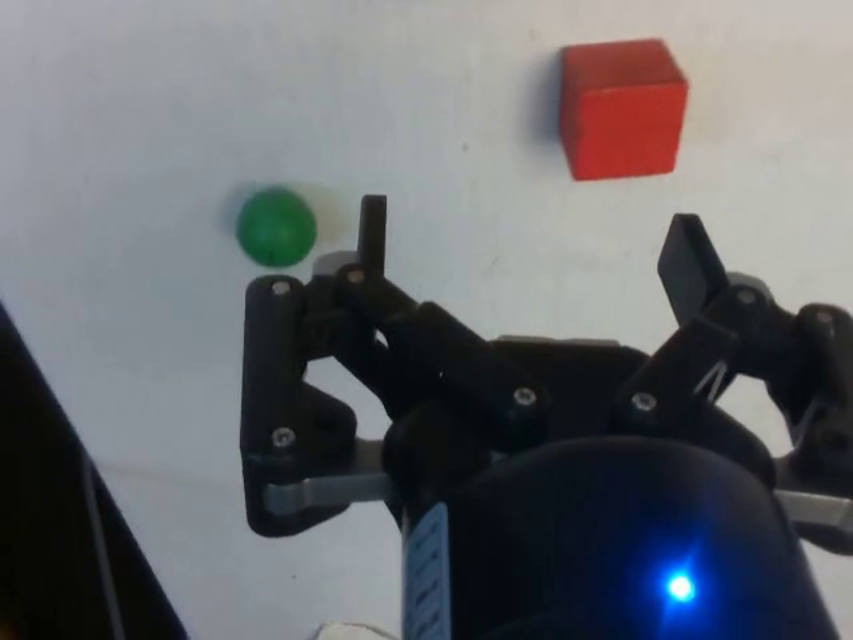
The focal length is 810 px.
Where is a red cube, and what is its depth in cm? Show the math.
Position in the image: (623, 87)
Endpoints: (624, 42), (624, 176)
Size in the image = 176 - 42 = 134 px
Actual size ≈ 6.5 cm
Distance = focal length * actual size / size in the image = 810 * 6.5 / 134 = 39.3 cm
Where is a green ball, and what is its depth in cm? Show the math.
Position in the image: (276, 226)
Endpoints: (237, 228), (316, 228)
Size in the image = 316 - 237 = 79 px
Actual size ≈ 4.2 cm
Distance = focal length * actual size / size in the image = 810 * 4.2 / 79 = 43.1 cm
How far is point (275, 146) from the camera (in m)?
0.436
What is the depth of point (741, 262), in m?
0.497
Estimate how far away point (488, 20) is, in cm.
39.4
